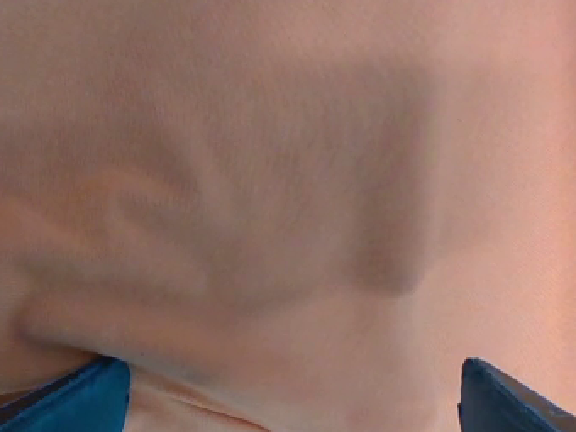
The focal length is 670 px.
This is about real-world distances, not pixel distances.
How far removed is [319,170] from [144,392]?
2.65 inches

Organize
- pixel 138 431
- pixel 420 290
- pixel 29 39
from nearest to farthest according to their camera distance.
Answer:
1. pixel 29 39
2. pixel 138 431
3. pixel 420 290

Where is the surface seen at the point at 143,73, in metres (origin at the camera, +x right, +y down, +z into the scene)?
(-0.027, -0.026, 0.127)

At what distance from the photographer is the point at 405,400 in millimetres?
201

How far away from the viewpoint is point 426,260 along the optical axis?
0.178 metres

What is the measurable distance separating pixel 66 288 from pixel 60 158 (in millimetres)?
28

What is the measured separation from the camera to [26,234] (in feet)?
0.426

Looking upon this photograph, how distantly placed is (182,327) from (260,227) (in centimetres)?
3.0

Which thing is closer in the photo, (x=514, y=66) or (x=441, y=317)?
(x=514, y=66)

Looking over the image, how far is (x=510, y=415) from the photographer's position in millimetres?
106

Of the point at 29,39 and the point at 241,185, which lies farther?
the point at 241,185

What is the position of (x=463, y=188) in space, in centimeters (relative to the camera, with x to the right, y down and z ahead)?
(4.6, -0.7, 17.3)

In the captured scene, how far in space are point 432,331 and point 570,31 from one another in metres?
0.088

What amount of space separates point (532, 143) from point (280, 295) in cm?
7.8

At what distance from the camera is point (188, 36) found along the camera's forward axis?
0.419 feet

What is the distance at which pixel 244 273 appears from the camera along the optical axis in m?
0.155

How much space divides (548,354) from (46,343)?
16.5 cm

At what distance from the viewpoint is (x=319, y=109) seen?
0.477 ft

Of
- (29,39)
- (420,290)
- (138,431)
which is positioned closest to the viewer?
(29,39)

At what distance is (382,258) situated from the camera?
171mm

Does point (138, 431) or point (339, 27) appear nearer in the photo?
point (339, 27)

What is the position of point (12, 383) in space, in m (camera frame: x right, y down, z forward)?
(-0.060, 0.036, 0.142)

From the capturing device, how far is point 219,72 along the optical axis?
0.436 feet
